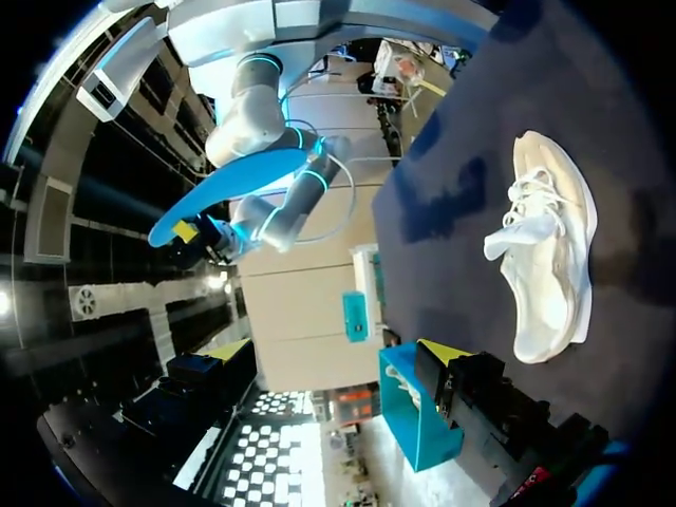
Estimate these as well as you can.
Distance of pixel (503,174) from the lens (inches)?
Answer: roughly 11.1 inches
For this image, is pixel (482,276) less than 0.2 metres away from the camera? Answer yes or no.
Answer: no
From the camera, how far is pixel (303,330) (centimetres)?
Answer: roughly 239.9 centimetres
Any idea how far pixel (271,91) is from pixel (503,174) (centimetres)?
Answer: roughly 49.0 centimetres
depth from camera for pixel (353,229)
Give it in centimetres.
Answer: roughly 229.9 centimetres
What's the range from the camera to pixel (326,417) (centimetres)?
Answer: roughly 358.2 centimetres
